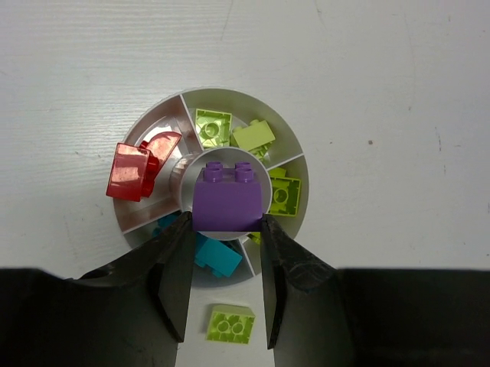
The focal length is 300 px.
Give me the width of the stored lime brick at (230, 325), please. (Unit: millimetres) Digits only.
45
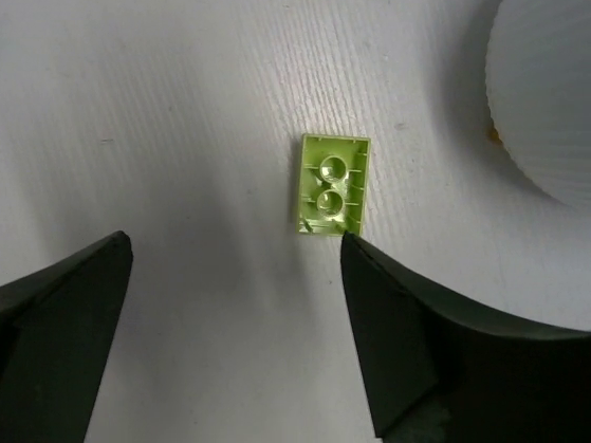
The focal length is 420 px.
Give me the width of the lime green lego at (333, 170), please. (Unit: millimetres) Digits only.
31
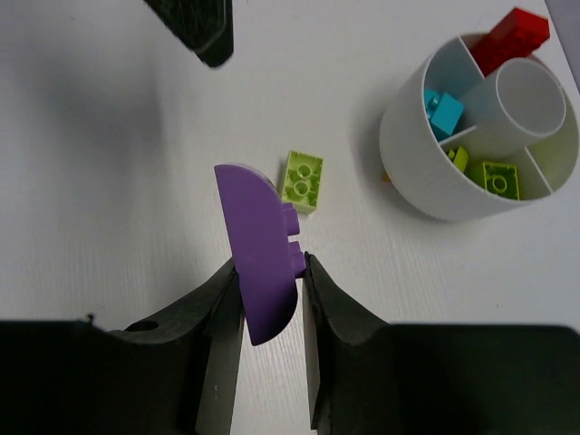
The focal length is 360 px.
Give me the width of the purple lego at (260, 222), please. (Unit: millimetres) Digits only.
23
